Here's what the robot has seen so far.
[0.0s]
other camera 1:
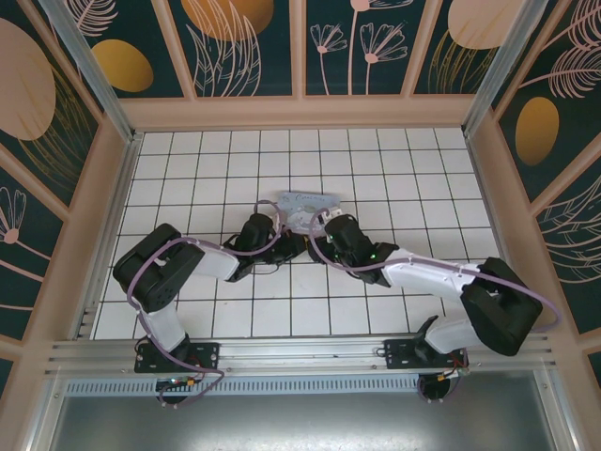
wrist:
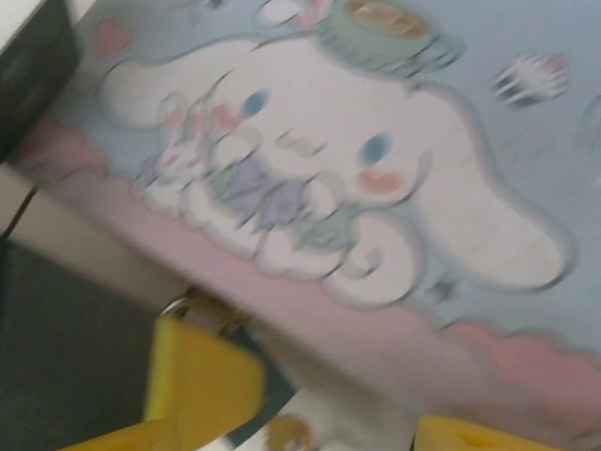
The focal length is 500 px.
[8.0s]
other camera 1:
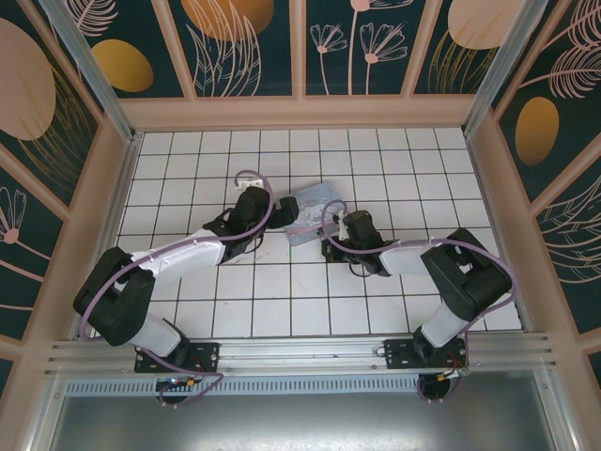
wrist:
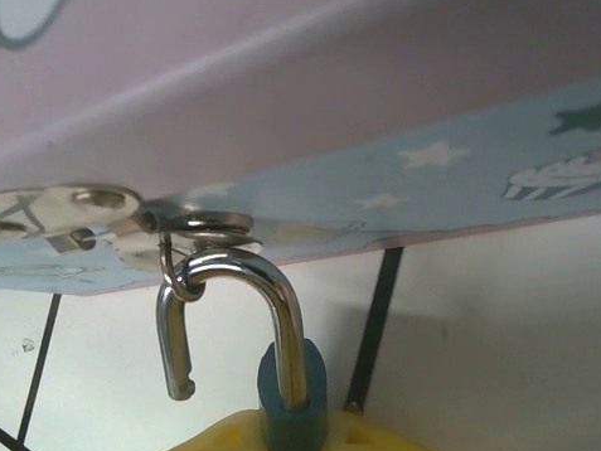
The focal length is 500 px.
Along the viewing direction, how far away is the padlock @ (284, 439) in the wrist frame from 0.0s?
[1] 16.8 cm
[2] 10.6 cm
[1] 16.8 cm

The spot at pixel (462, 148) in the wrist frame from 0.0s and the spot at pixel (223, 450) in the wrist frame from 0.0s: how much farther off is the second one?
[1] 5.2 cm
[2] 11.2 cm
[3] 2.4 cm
[1] 5.2 cm

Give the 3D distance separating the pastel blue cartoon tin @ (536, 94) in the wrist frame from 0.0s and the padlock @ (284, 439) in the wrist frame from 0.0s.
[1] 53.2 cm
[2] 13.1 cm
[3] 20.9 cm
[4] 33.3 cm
[2] 13.1 cm

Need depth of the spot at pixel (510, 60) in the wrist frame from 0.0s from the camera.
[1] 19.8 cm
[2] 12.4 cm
[2] 12.4 cm

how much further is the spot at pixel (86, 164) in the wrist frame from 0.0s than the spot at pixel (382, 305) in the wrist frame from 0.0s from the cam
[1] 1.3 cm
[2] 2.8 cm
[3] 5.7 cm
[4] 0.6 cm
[2] 2.8 cm

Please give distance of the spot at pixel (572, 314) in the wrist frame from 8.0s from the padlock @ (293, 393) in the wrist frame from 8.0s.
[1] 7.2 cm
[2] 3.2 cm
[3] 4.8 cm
[3] 4.8 cm

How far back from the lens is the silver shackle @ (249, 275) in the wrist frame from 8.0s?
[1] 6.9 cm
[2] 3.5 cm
[1] 6.9 cm

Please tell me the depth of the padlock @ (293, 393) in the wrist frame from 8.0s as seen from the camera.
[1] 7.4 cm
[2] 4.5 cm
[1] 7.4 cm

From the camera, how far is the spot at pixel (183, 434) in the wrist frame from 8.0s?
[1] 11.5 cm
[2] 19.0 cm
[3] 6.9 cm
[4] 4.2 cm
[1] 11.5 cm

